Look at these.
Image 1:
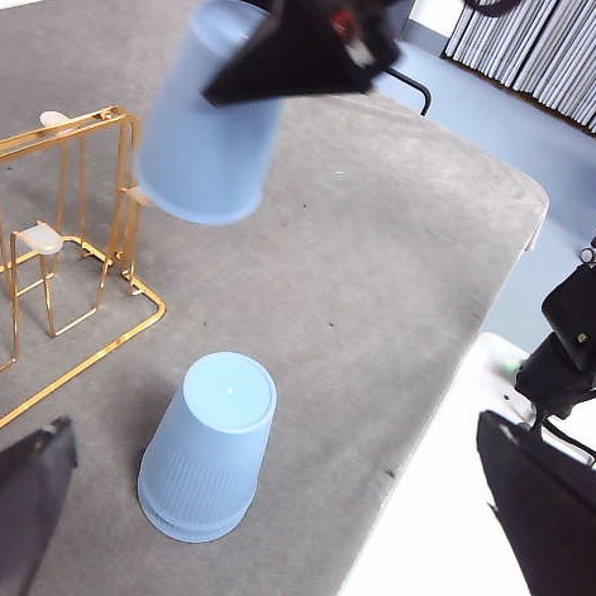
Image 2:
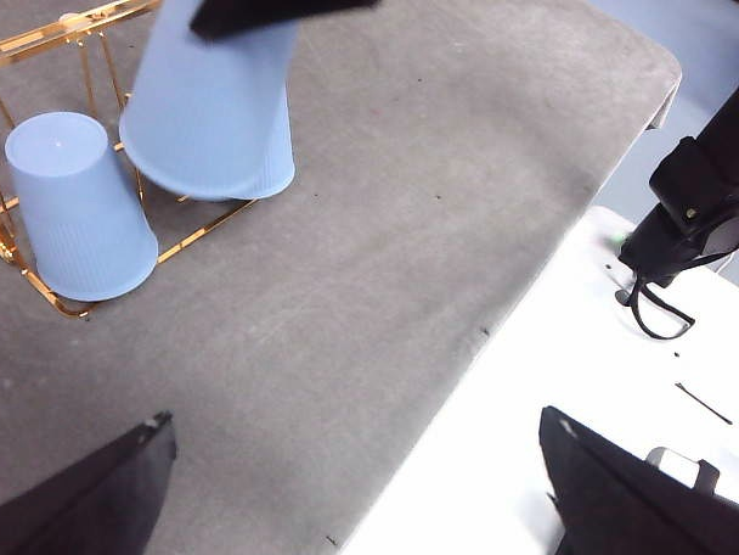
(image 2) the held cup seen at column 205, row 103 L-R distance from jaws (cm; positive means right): -9.6
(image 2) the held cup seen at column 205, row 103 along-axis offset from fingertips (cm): 25.8
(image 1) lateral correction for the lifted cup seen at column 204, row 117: left
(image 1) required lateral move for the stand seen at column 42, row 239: left
